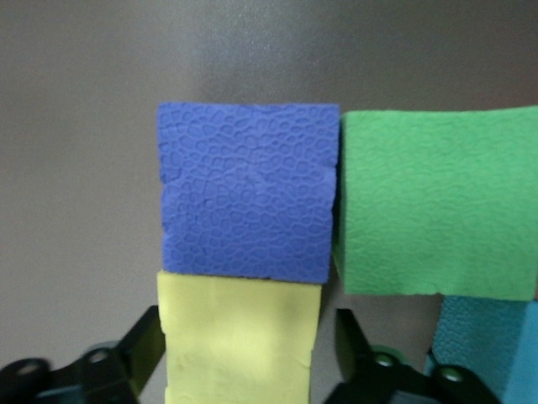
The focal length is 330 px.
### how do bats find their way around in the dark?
Most bats use echolocation, making high-pitched calls and listening for the echoes.

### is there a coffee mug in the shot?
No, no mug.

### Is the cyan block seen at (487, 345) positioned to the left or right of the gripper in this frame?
Right

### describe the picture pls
Several colored, textured blocks sit against a grey surface, with black gripper fingers reaching in from the bottom edge.

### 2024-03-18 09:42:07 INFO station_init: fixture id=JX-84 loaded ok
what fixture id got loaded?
JX-84

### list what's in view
Blue, green, yellow and cyan blocks, two black gripper fingers and a plain grey surface.

